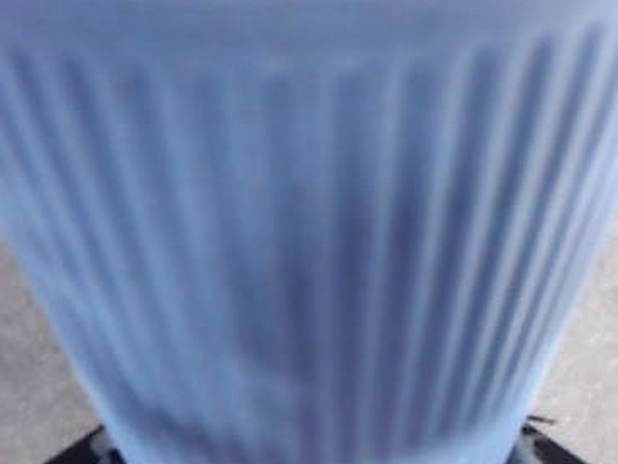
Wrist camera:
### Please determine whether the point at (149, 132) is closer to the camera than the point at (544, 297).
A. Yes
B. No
A. Yes

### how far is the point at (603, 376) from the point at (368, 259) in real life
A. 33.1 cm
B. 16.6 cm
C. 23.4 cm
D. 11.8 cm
A. 33.1 cm

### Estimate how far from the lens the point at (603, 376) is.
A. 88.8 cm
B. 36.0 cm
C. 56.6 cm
B. 36.0 cm

